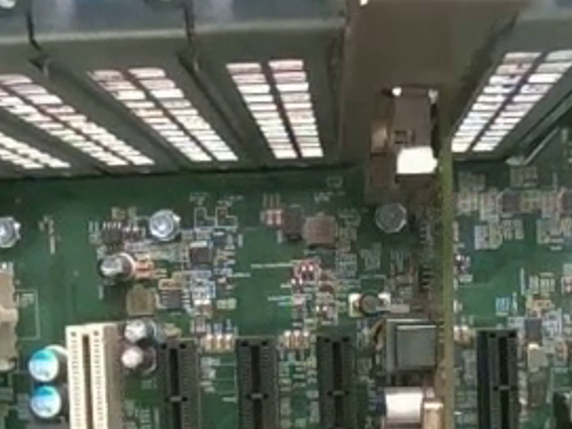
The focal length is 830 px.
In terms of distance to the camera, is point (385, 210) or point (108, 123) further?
point (385, 210)

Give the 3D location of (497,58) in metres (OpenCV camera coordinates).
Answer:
(0.031, -0.023, 0.123)

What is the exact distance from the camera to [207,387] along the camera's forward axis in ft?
0.700

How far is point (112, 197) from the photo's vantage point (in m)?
0.221

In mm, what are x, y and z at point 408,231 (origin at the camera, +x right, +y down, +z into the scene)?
(32, 4, 214)

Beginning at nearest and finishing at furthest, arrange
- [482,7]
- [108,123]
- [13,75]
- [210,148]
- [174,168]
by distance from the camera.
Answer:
[482,7] → [13,75] → [108,123] → [210,148] → [174,168]

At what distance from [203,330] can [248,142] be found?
0.057 meters

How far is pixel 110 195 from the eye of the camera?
0.221m

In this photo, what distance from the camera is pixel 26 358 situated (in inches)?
8.56

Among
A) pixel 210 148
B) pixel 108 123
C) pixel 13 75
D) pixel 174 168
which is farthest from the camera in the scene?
pixel 174 168

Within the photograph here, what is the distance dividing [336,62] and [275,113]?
0.105 feet

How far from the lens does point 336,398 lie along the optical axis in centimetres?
20.7

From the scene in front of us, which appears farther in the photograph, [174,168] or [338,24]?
[174,168]

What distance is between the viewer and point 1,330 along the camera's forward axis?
208 mm

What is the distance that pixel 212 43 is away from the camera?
0.115 metres

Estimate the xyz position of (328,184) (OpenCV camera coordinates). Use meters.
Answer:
(0.011, -0.007, 0.217)

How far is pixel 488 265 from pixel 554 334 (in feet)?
0.081

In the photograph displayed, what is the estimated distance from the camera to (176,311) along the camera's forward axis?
21.7 cm

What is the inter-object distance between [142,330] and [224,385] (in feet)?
0.083

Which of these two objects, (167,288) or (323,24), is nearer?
(323,24)

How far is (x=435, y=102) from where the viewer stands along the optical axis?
138 millimetres

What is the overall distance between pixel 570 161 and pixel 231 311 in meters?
0.095
